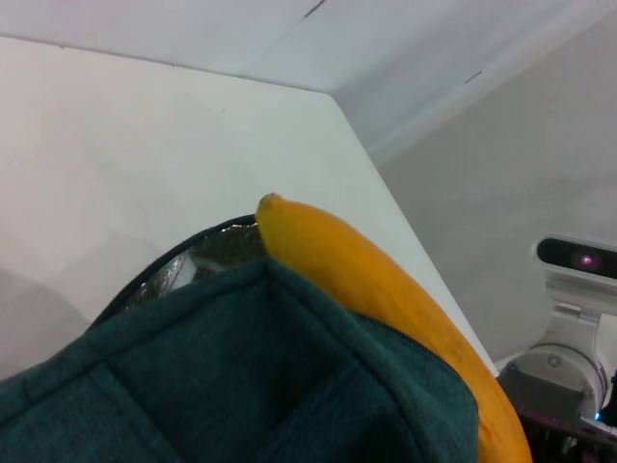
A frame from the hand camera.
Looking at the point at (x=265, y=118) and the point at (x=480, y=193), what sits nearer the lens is the point at (x=265, y=118).
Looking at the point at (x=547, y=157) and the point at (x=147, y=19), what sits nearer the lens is the point at (x=147, y=19).
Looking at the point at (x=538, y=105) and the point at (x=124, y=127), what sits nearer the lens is the point at (x=124, y=127).
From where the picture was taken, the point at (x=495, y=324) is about 1.37 metres away.
